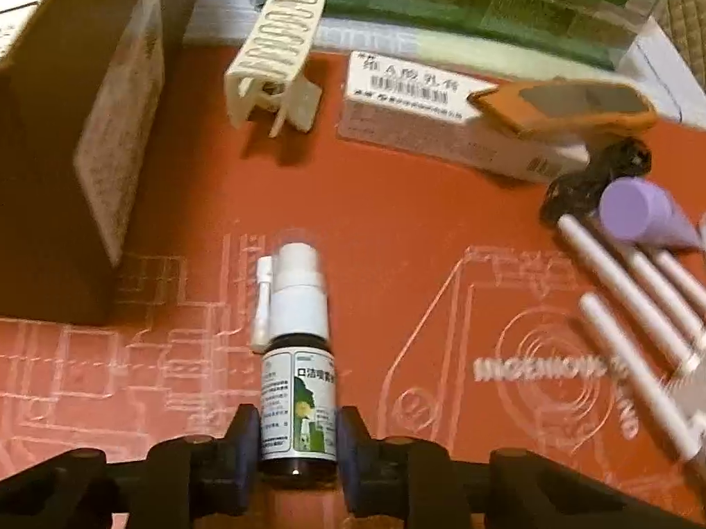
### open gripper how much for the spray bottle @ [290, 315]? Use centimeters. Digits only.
2

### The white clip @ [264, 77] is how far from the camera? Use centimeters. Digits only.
19

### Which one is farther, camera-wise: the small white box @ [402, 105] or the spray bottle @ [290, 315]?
small white box

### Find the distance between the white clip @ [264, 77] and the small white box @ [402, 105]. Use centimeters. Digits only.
7

